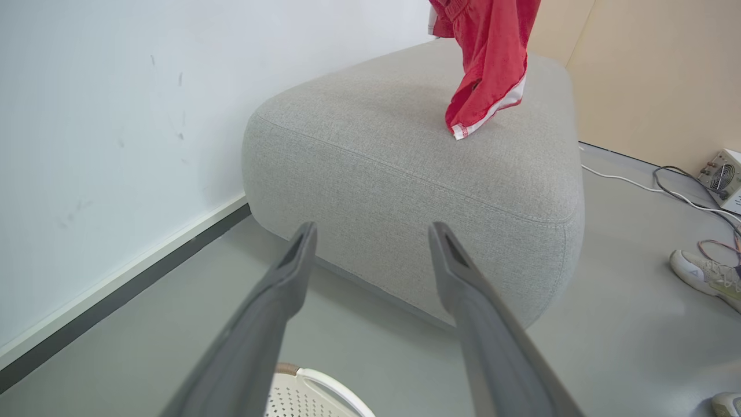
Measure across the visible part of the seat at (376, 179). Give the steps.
Actual size ≈ 53.4 cm
Endpoints: (242, 175), (582, 186)
Size in pixels = √((582 - 242)² + (186 - 175)²) = 340 px
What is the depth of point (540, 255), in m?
0.339
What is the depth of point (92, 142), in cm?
37.6
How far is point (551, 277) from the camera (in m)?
0.351
